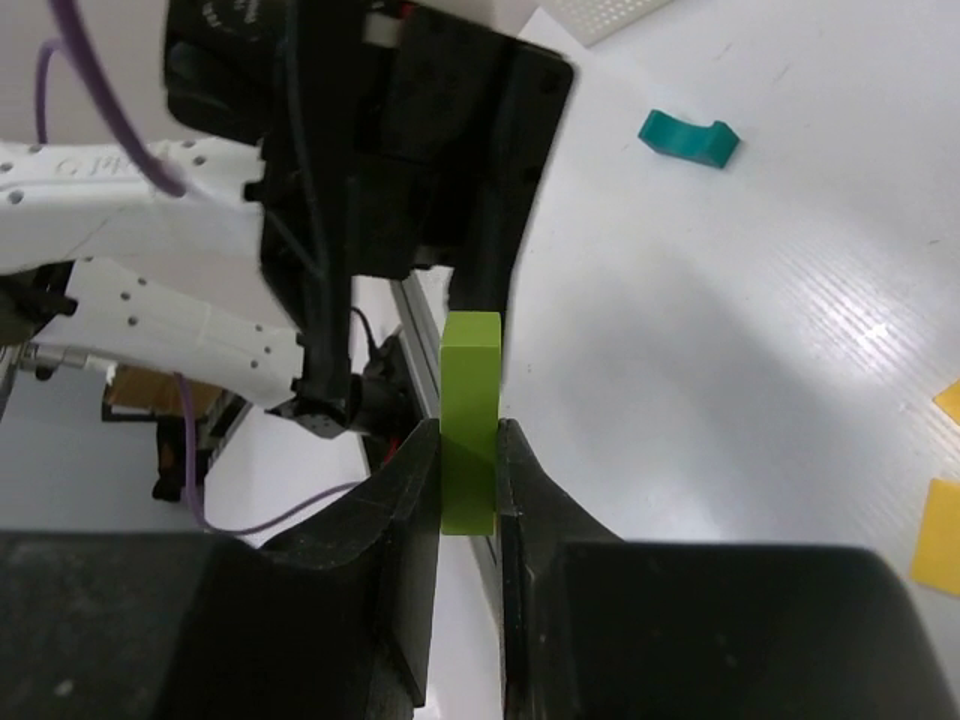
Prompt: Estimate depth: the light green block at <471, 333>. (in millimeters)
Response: 135

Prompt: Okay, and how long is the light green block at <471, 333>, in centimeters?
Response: 5

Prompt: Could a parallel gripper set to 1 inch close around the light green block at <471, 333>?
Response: yes

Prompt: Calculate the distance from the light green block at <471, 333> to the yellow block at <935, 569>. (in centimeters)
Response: 27

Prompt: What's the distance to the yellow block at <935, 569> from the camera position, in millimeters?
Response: 272

